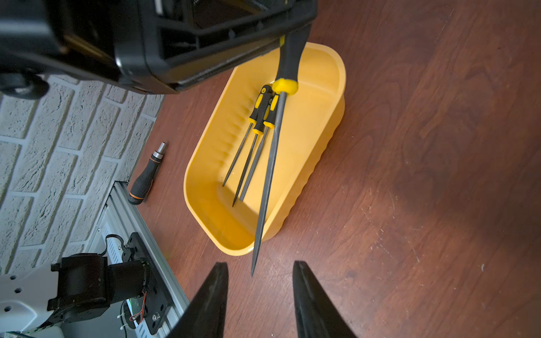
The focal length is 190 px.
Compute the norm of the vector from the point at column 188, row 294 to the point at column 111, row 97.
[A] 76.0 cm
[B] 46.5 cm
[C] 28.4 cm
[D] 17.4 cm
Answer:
[B] 46.5 cm
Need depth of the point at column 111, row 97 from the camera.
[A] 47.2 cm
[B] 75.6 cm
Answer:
[A] 47.2 cm
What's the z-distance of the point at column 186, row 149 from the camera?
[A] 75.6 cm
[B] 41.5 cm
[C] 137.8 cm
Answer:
[B] 41.5 cm
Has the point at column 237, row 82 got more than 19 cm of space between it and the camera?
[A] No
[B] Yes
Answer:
[B] Yes
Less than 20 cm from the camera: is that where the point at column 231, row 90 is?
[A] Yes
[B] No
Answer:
[B] No
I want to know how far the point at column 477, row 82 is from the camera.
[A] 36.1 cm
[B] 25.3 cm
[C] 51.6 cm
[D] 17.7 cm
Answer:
[D] 17.7 cm
